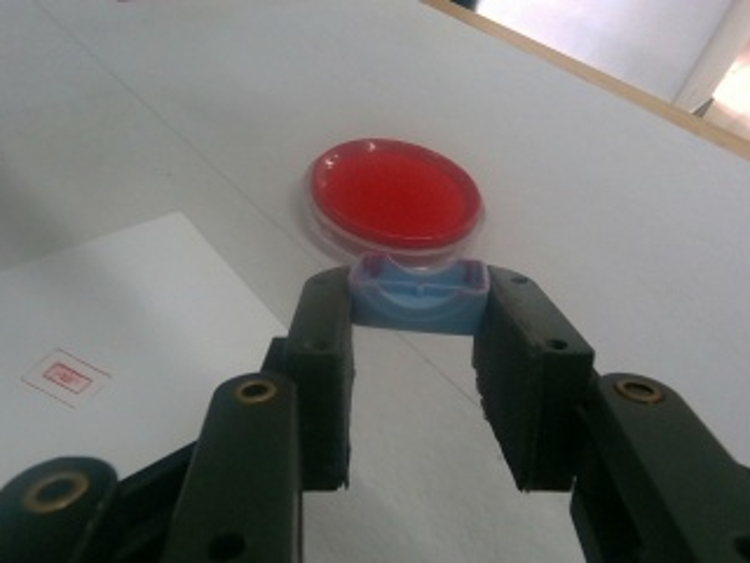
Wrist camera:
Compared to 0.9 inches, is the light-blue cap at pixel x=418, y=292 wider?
No.
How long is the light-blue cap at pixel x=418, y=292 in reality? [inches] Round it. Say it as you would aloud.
One inch.
